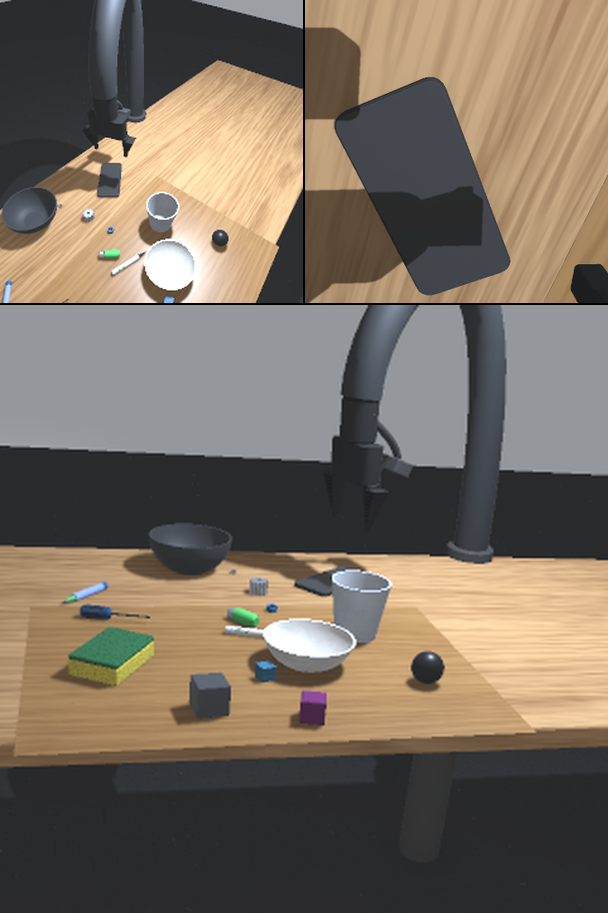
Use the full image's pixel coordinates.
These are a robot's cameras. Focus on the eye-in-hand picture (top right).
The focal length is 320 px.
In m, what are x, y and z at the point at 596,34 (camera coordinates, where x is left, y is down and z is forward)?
(-0.076, -0.064, 0.182)

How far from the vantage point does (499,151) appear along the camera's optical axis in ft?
0.652

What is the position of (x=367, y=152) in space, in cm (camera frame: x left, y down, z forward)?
(5.2, 0.1, 18.1)

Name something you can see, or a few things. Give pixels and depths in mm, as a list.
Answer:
- phone [424,185]: 192 mm

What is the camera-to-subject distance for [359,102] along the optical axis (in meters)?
0.180

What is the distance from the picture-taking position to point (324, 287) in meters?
0.218

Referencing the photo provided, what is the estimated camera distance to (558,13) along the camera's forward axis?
177 mm

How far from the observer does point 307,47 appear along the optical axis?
6.58 inches

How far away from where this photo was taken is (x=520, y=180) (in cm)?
20.7

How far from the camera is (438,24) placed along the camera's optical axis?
0.171 meters

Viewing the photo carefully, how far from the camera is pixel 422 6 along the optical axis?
0.167 metres
